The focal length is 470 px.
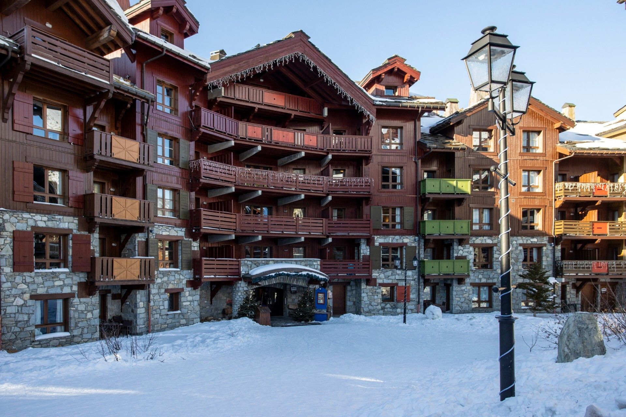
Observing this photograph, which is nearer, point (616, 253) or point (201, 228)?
point (201, 228)

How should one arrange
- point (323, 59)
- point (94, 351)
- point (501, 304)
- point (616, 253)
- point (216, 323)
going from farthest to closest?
1. point (616, 253)
2. point (323, 59)
3. point (216, 323)
4. point (94, 351)
5. point (501, 304)

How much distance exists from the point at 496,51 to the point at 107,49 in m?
20.2

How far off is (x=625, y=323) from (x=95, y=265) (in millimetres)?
18884

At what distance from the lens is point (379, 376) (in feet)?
45.2

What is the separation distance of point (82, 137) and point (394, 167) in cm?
2089

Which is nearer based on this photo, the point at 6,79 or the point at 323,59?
the point at 6,79

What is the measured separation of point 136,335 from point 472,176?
2543 cm

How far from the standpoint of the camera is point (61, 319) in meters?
19.5

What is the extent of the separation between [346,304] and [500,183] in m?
25.9

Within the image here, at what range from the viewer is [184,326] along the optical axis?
24719mm

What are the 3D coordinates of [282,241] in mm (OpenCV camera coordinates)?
(-2003, 2176, 31453)

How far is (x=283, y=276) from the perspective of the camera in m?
28.1

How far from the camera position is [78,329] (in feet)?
64.7

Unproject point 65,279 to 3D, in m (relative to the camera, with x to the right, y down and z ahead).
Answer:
(-10.16, 2.91, 19.44)

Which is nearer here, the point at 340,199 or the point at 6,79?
the point at 6,79

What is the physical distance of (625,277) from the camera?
35.6 m

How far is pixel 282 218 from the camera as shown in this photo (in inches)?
1181

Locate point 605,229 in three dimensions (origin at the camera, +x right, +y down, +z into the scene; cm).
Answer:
(2196, 158, 3550)

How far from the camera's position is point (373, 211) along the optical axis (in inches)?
1314

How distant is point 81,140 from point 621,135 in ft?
135

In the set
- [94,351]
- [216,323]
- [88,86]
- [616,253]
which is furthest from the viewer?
[616,253]

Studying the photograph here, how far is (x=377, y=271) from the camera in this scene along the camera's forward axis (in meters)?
32.8
